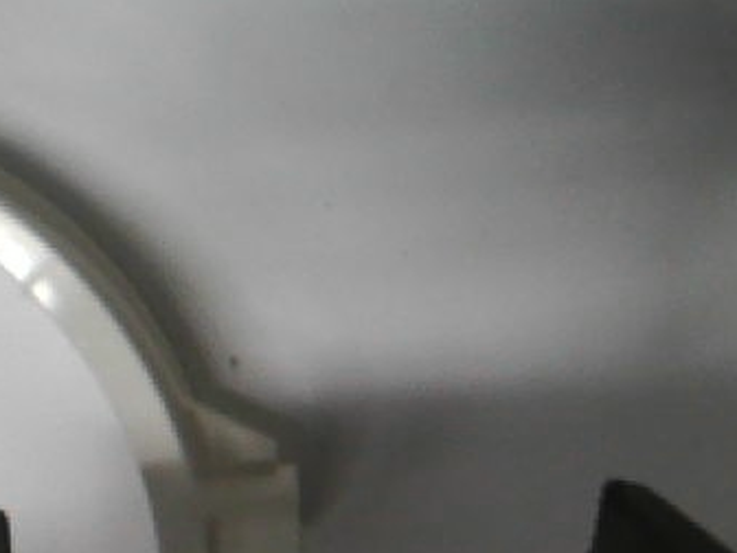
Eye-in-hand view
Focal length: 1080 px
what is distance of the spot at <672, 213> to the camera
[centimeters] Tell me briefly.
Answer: Relative to the camera, the spot at <672, 213> sits at a depth of 15.6 centimeters.
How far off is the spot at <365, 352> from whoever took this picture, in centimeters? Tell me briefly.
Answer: The distance between the lens and the spot at <365, 352> is 15.4 centimeters.
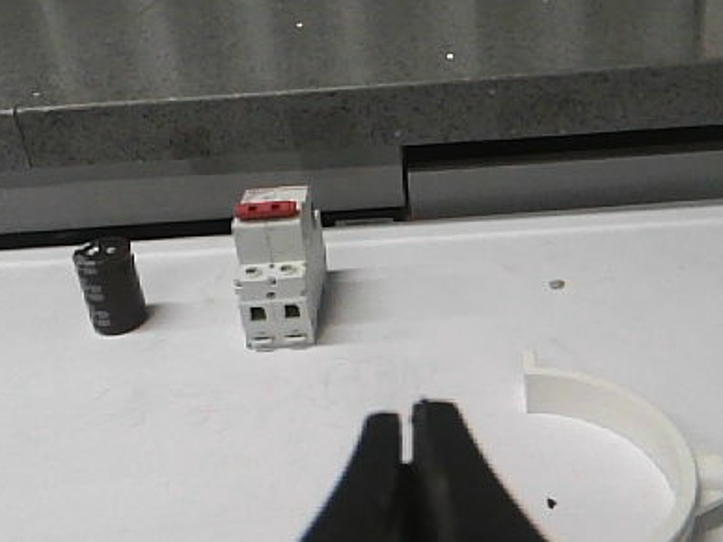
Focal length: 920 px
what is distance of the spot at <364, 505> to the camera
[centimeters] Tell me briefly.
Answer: Relative to the camera, the spot at <364, 505> sits at a depth of 8.9 centimeters.
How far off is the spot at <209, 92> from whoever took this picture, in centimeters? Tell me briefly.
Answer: The distance between the lens and the spot at <209, 92> is 55.7 centimeters.
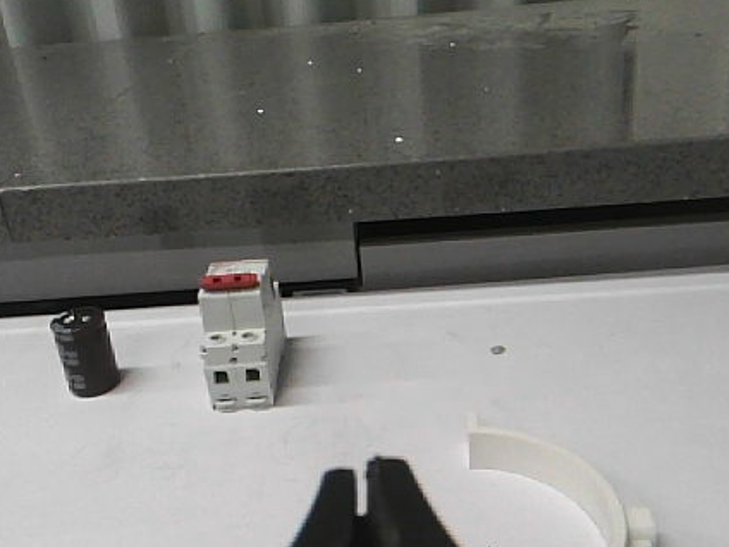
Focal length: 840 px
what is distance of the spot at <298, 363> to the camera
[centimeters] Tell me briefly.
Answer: Relative to the camera, the spot at <298, 363> sits at a depth of 51.6 centimeters.
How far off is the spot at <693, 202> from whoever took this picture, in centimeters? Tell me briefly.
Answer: The distance between the lens and the spot at <693, 202> is 57.8 centimeters.
